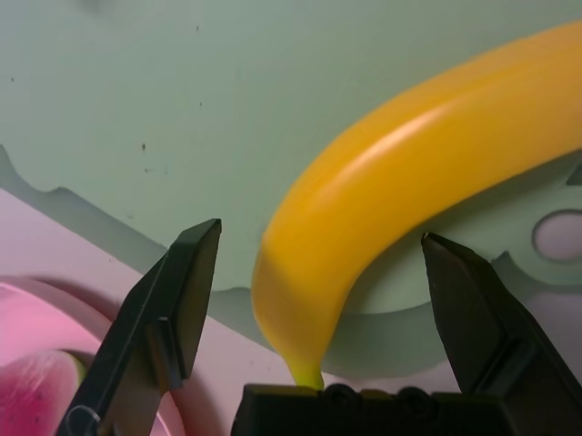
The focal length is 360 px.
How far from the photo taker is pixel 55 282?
0.702 ft

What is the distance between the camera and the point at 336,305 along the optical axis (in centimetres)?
12.3

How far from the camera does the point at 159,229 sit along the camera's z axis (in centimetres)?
17.7

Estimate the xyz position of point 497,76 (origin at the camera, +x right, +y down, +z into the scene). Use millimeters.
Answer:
(52, -36, 88)

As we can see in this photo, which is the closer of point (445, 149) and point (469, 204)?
point (445, 149)

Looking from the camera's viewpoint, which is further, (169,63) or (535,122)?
(169,63)

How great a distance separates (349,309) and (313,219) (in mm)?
62

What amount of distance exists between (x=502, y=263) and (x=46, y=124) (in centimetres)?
21.4

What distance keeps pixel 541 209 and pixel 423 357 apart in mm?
75

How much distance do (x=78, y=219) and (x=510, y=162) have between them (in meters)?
0.199

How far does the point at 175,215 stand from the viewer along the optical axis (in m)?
0.171

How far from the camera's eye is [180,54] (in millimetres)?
145

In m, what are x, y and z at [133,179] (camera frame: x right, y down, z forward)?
(-0.076, -0.019, 0.172)

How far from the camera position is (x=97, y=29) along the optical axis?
153 mm

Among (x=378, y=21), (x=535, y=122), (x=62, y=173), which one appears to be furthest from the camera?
(x=62, y=173)

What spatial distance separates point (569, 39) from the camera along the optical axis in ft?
0.278

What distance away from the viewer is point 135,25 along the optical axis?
0.147m
